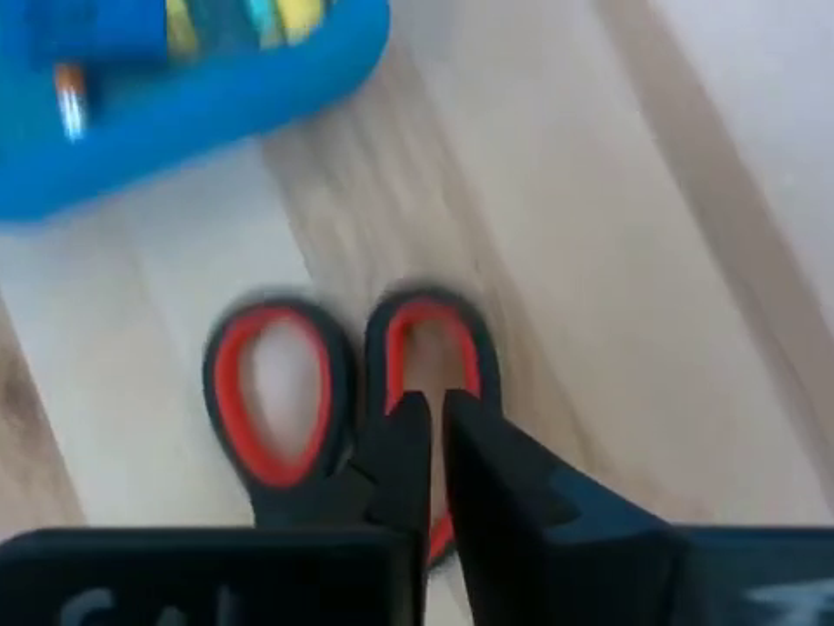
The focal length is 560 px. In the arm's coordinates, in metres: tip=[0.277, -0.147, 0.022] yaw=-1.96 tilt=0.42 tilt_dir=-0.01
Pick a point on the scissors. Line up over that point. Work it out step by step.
Scissors: pixel (343, 392)
Where the gripper would land: (443, 398)
Gap right in the image ≈ -0.024 m
Gap up in the image ≈ 0.002 m
Image right, in the arm's axes = (cos(yaw), sin(yaw)) = (cos(-1.96), sin(-1.96)) = (-0.379, -0.925)
Image up, in the arm's axes = (-sin(yaw), cos(yaw)) = (0.925, -0.379)
Move = gap right × image right + gap up × image up = -0.024 × (-0.379, -0.925) + 0.002 × (0.925, -0.379) = (0.011, 0.021) m
Target = tip + move = (0.277, -0.147) + (0.011, 0.021) = (0.288, -0.126) m
Length of the move = √(0.011² + 0.021²) = 0.024 m
Lined up to begin with (within 0.02 m)? 0.024 ≥ 0.02, so no
